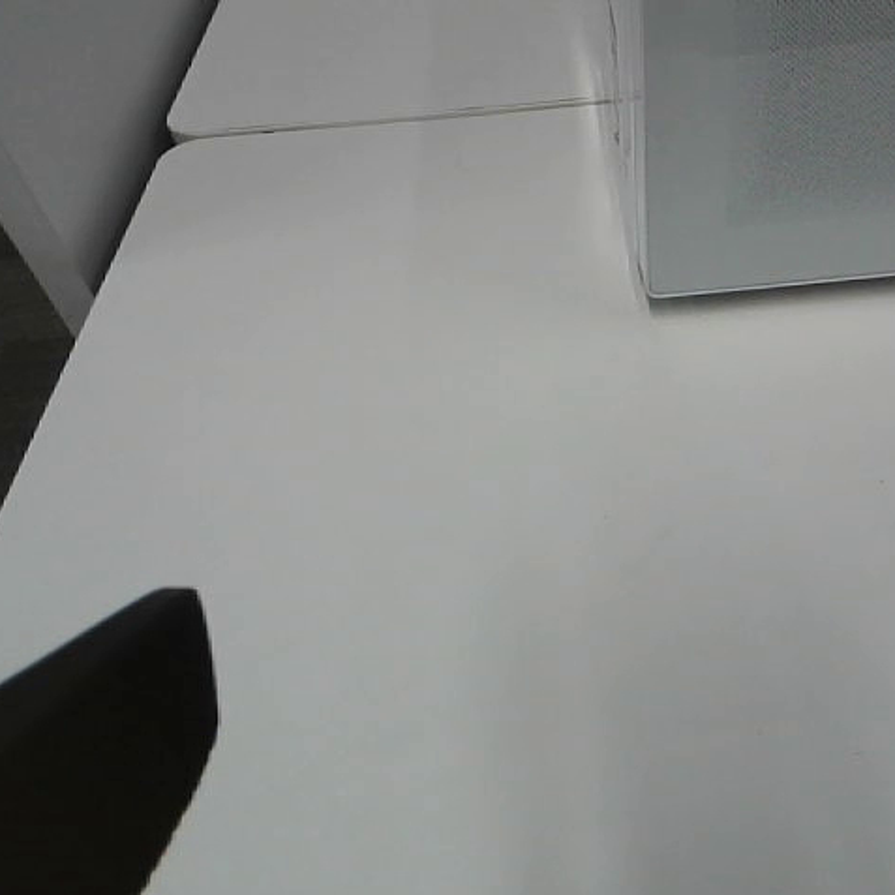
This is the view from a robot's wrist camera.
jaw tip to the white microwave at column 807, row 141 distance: 372 mm
